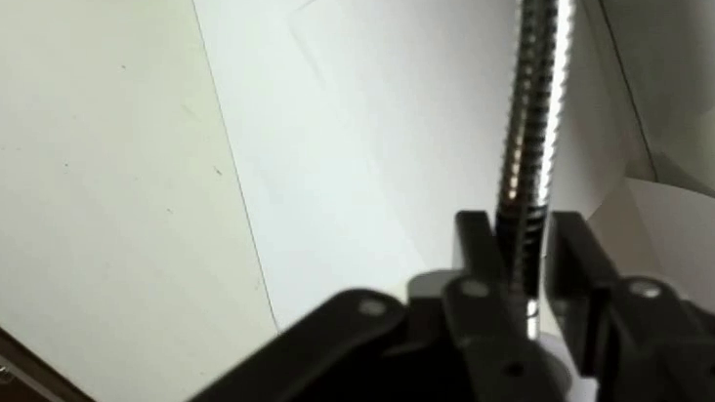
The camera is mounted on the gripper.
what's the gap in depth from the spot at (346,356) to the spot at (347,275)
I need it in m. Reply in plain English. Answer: Depth-wise, the spot at (347,275) exceeds the spot at (346,356) by 0.431 m.
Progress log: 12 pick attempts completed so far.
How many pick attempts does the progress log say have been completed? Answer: The log says 12 pick attempts have been completed.
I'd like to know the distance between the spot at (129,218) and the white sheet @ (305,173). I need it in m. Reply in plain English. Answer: Taking depth into account, the spot at (129,218) and the white sheet @ (305,173) are 0.116 m apart.
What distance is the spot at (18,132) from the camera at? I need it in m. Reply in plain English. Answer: In this image, the depth of the spot at (18,132) is roughly 0.398 m.
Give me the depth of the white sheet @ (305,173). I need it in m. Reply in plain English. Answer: From the viewpoint of this photo, the white sheet @ (305,173) is 0.488 m away.
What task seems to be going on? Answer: Possibly handling a ribbed metallic object
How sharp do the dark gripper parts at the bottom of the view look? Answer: They look blurry and out of focus.
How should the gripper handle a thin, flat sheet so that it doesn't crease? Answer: Take it lightly by an edge and move it slowly without bending it.
